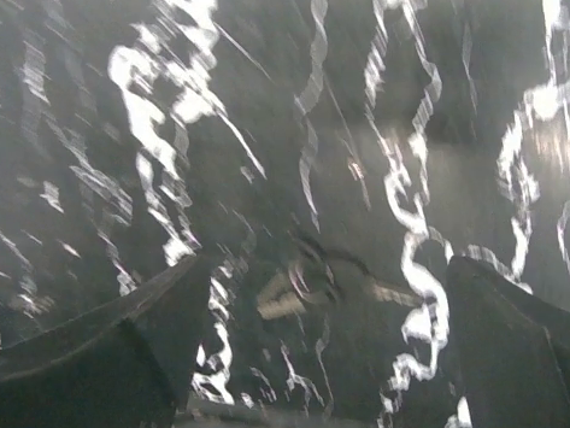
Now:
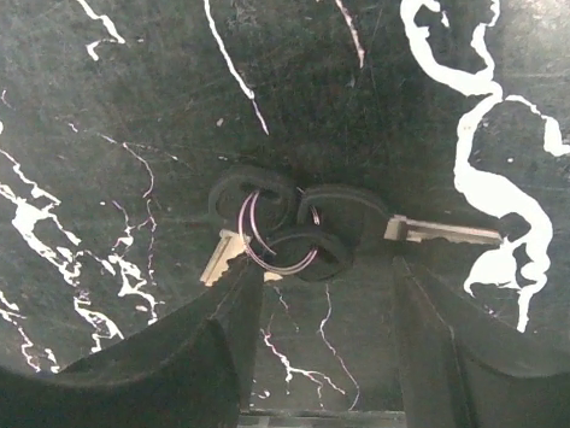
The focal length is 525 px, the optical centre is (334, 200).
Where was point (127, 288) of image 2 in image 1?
[213, 300]
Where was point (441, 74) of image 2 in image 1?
[400, 214]
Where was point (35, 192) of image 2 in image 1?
[187, 234]
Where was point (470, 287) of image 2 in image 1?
[407, 338]
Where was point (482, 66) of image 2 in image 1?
[418, 214]
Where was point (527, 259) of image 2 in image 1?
[437, 323]
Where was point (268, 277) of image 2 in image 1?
[295, 306]
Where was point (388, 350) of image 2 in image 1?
[354, 371]
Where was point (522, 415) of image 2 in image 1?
on the gripper
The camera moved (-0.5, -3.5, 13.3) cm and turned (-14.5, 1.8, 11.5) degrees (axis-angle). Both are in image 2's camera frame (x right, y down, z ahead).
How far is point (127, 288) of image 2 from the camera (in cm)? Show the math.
In image 1: (213, 300)
Lens distortion: small
Without the rotation = (213, 300) rotated by (14.5, -1.8, -11.5) degrees = (207, 190)
Disparity in y = 190 − 288 = -98 px
Pixels from centre = 190 − 200 = -10 px
Depth = (focal length × move down − pixels from centre × move ahead) ÷ disparity = (525 × (-3.5) − (-10) × 13.3) ÷ (-98) = (-1837.5 − (-133)) ÷ (-98) = -1704.5 ÷ (-98) = 17.4 cm
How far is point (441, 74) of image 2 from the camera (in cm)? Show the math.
In image 1: (400, 214)
Lens distortion: small
Without the rotation = (400, 214) rotated by (14.5, -1.8, -11.5) degrees = (373, 68)
Disparity in x = 373 − 441 = -68 px
Pixels from centre = 373 − 334 = 39 px
Depth = (focal length × move right − pixels from centre × move ahead) ÷ disparity = (525 × (-0.5) − 39 × 13.3) ÷ (-68) = (-262.5 − 518.7) ÷ (-68) = -781.2 ÷ (-68) = 11.5 cm
